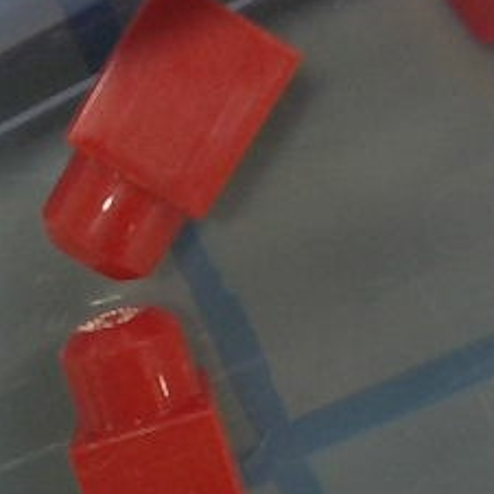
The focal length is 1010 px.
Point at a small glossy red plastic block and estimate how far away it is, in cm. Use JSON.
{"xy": [160, 477], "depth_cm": 20.1}
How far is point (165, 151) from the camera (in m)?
0.191
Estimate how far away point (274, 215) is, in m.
0.230
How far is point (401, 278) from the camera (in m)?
0.232
